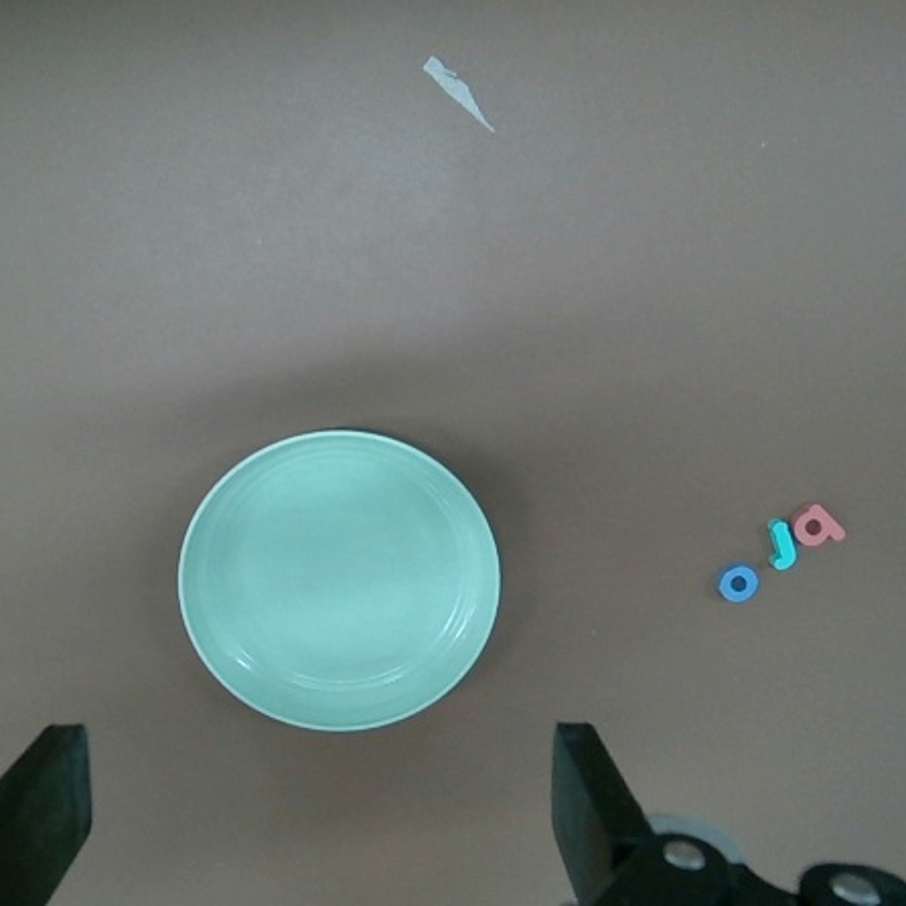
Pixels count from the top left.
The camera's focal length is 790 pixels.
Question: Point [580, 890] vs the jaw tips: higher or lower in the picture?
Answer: lower

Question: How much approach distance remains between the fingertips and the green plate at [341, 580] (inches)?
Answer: 13.4

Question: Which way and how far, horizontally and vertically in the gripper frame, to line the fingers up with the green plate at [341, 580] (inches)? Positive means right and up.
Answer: -0.4, -2.2

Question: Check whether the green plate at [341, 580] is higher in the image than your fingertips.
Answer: yes

